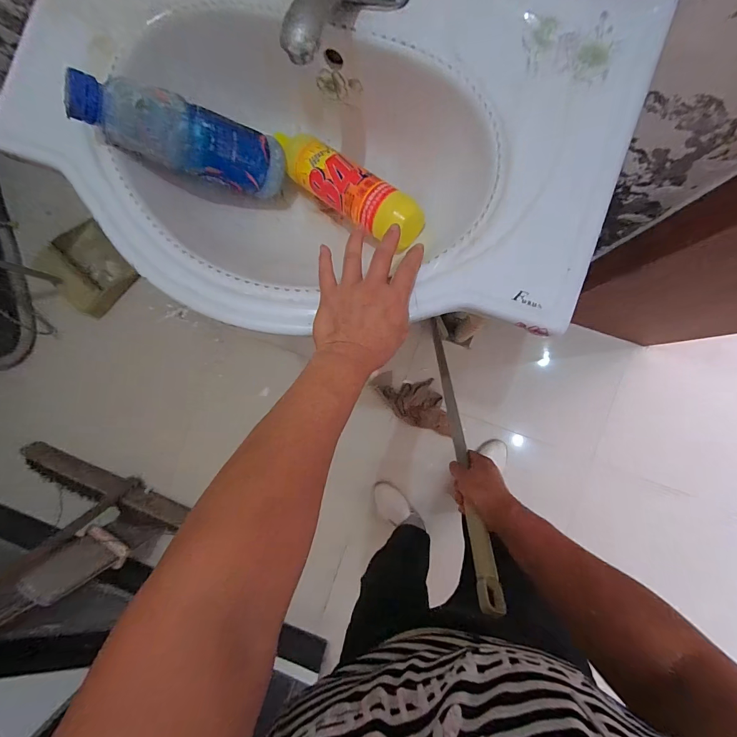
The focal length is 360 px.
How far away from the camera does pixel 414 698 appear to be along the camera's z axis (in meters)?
0.22

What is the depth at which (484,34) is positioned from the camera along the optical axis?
0.37 meters

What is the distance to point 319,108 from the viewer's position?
18.95 inches

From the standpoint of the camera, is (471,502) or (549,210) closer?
(549,210)

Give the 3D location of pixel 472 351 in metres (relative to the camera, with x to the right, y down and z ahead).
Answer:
(0.349, -0.058, 1.212)

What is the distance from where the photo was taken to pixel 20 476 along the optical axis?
1377 millimetres

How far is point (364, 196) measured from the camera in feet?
1.37

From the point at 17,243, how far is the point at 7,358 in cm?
44.1

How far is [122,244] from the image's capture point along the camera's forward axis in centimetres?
36.6

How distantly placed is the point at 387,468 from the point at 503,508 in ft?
2.63

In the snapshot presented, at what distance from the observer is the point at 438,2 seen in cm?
37.0

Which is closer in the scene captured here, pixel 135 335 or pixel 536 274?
pixel 536 274

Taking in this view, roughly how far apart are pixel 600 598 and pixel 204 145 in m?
0.61

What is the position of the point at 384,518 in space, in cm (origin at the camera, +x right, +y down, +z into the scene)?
(5.2, 48.8, 117.8)

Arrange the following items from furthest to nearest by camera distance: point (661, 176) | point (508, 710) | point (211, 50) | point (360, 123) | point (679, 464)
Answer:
point (679, 464) > point (661, 176) > point (360, 123) > point (211, 50) > point (508, 710)

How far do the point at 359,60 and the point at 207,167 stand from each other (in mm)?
212

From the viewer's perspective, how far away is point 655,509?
105.1 centimetres

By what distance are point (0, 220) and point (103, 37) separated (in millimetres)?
1417

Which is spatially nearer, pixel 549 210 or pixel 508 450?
pixel 549 210

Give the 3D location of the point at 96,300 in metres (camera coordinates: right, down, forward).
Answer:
(-0.955, -0.238, 1.267)

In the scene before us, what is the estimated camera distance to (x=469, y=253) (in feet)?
1.18

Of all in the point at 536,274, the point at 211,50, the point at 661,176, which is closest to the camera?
the point at 536,274

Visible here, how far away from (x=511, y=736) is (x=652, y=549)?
1.19m
